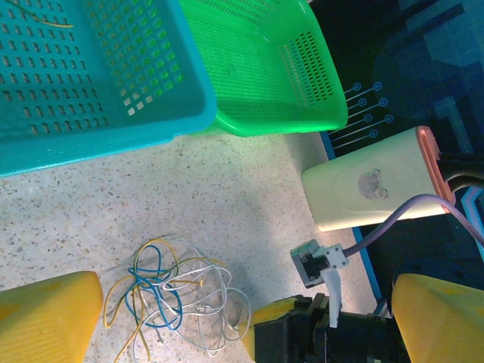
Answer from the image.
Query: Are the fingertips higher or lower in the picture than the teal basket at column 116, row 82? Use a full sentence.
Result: The fingertips are lower in the picture.
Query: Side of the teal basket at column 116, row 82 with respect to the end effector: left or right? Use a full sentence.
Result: Relative to the gripper, the teal basket at column 116, row 82 is on the left.
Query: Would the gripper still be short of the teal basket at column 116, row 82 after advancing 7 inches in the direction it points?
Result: yep
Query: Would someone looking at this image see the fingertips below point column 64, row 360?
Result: Nope.
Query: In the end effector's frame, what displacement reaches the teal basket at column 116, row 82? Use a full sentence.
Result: Move 5.2 inches to the left, 1.1 inches up and 9.3 inches forward.
